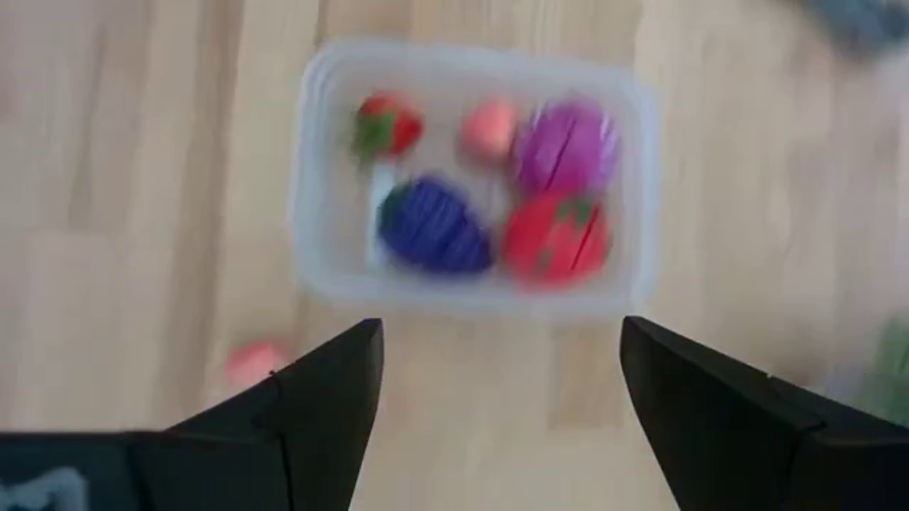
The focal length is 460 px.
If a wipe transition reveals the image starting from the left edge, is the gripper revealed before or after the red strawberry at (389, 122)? after
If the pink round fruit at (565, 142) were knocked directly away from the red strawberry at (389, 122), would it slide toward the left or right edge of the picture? right
